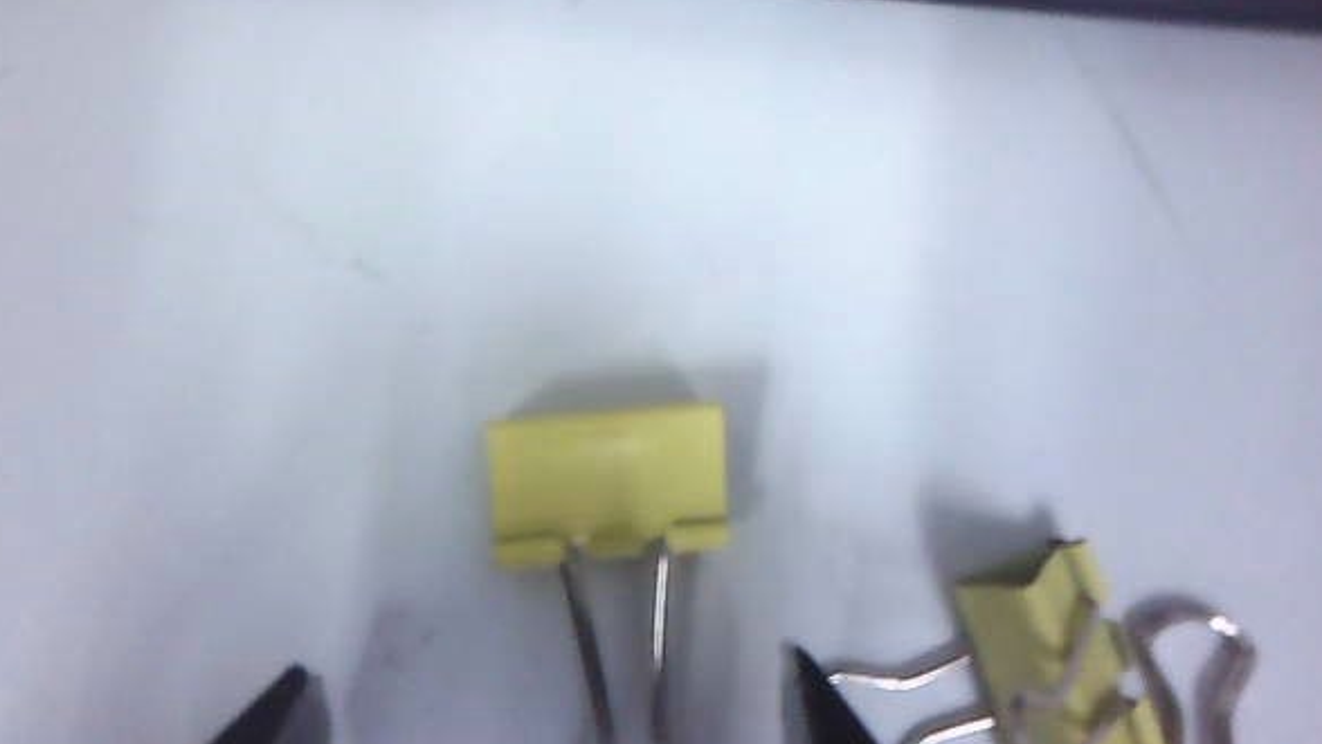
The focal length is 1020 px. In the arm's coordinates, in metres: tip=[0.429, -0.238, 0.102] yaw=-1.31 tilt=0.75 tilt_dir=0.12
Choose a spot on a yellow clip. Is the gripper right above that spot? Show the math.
Yellow clip: at (608, 484)
Spot straight below the gripper: (546, 667)
Offset right in the image ≈ 0.005 m
Offset up in the image ≈ 0.019 m
Image right, in the arm's axes = (cos(yaw), sin(yaw)) = (cos(-1.31), sin(-1.31)) = (0.258, -0.966)
Image up, in the arm's axes = (-sin(yaw), cos(yaw)) = (0.966, 0.258)
Move = offset right * image right + offset up * image up = 0.005 * (0.258, -0.966) + 0.019 * (0.966, 0.258) = (0.020, 0.000) m
New position = tip + move = (0.429, -0.238) + (0.020, 0.000) = (0.449, -0.238) m
Length of the move = sqrt(0.020^2 + 0.000^2) = 0.02000 m
Lined up (within 0.02 m)? 0.02000 >= 0.02, so no
